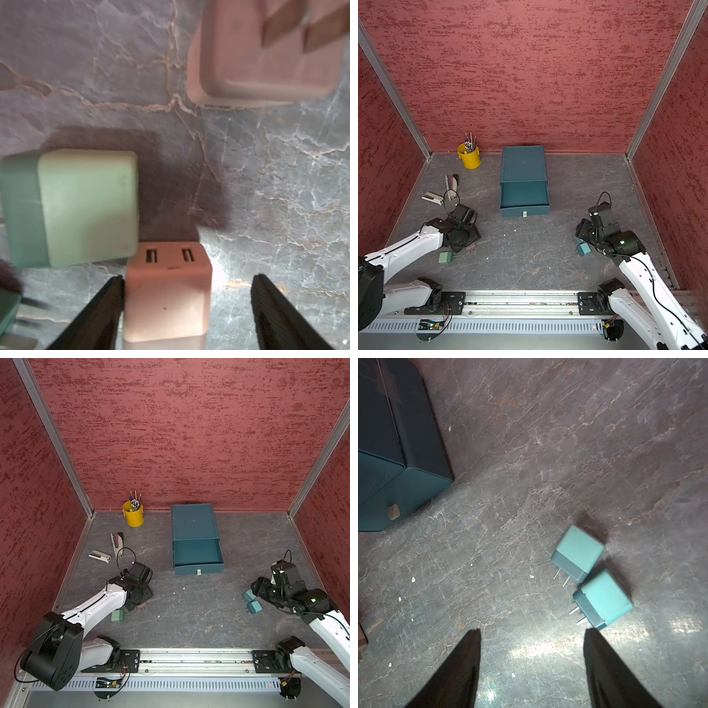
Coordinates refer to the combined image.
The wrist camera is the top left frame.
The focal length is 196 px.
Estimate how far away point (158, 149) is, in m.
0.098
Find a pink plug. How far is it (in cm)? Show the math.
Location: (167, 296)
Edges: (124, 294), (210, 297)
Apparent size = sqrt((210 - 124)^2 + (297 - 294)^2) = 86 px
Actual size ≈ 3.8 cm
Depth = focal length * actual size / apparent size = 196 * 3.8 / 86 = 8.7 cm
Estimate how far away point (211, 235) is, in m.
0.114
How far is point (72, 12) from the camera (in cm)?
8.0
